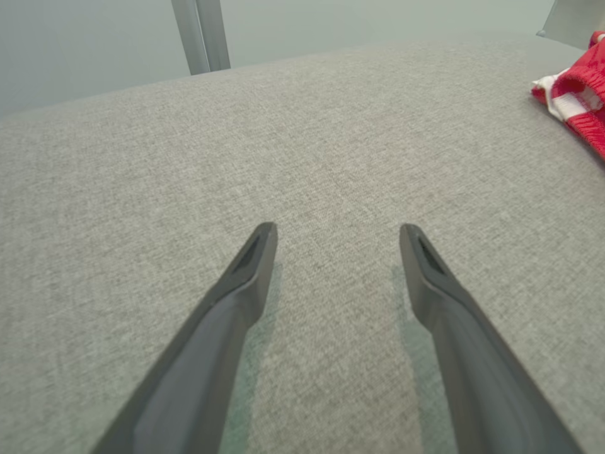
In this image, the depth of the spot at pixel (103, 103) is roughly 22.0 cm.
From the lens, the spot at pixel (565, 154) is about 16.6 cm away.
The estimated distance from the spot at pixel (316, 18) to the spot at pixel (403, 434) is 66.3 cm.
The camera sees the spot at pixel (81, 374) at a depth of 9.1 cm.
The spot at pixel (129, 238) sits 12.4 cm from the camera.
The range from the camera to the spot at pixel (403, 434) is 8.0 cm.
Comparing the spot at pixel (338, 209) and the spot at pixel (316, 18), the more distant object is the spot at pixel (316, 18).
